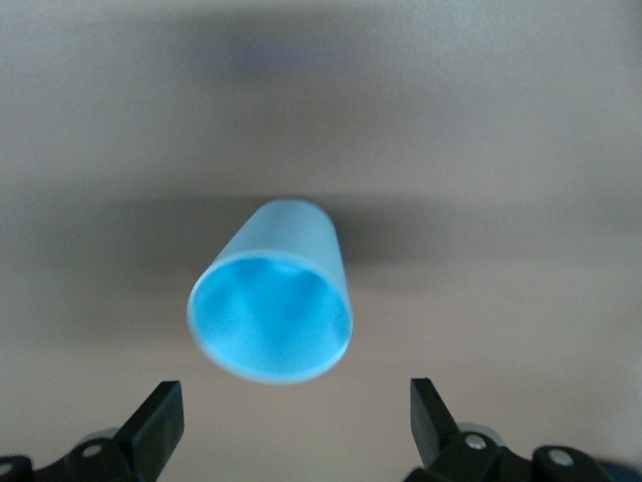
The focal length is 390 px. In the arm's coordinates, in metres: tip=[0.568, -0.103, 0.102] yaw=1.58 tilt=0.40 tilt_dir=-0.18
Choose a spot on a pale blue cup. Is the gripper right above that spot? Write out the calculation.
Pale blue cup: at (271, 313)
Where the gripper would land: (317, 253)
Error right in the picture: about -0.024 m
Error up in the picture: about -0.015 m
Picture right, in the arm's axes = (cos(yaw), sin(yaw)) = (cos(1.58), sin(1.58)) = (-0.009, 1.000)
Picture up, in the arm's axes = (-sin(yaw), cos(yaw)) = (-1.000, -0.009)
Move = error right * picture right + error up * picture up = -0.024 * (-0.009, 1.000) + (-0.015) * (-1.000, -0.009) = (0.015, -0.024) m
Goal = tip + move = (0.568, -0.103) + (0.015, -0.024) = (0.583, -0.127) m
Distance to move = sqrt(0.015^2 + (-0.024)^2) = 0.028 m
Lined up (within 0.02 m)? 0.028 >= 0.02, so no
